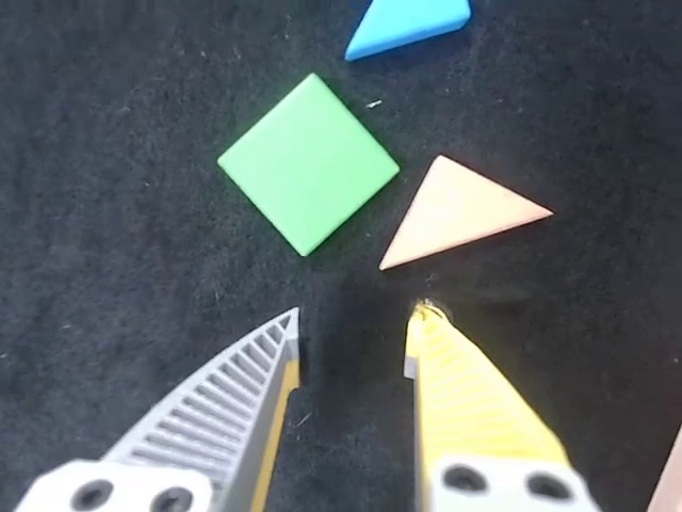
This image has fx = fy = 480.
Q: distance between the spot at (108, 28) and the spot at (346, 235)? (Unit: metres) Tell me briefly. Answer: They're about 0.088 m apart.
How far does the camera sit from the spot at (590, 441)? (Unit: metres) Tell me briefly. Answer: 0.143 m, roughly.
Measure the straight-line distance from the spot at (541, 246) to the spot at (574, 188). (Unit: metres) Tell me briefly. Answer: Roughly 0.019 m in a straight line.
